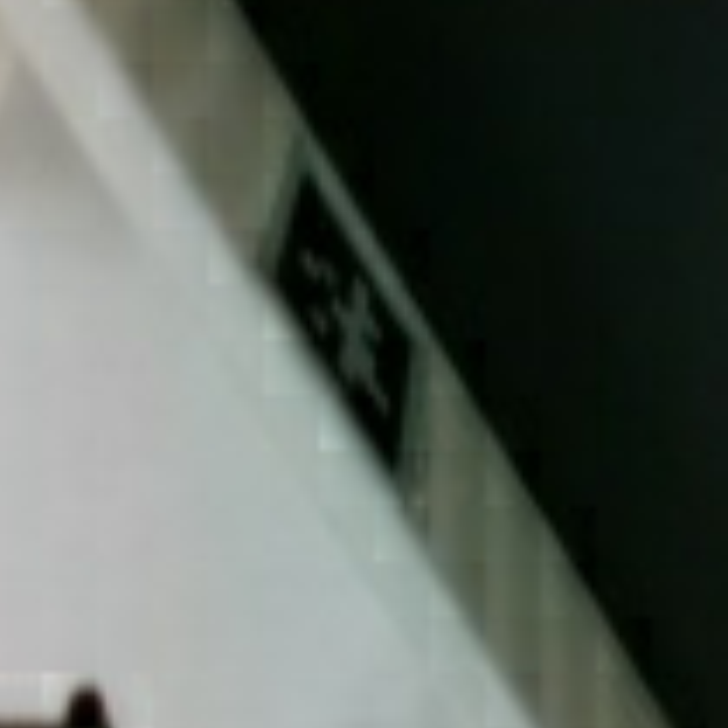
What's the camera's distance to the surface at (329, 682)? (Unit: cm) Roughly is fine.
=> 16 centimetres
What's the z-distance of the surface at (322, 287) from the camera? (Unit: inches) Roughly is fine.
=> 5 inches
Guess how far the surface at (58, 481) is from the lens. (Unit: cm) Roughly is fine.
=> 16 centimetres
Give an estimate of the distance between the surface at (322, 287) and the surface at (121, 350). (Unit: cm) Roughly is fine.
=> 3 centimetres
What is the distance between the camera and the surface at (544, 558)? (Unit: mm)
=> 152 millimetres
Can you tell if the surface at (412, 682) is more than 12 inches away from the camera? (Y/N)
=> N
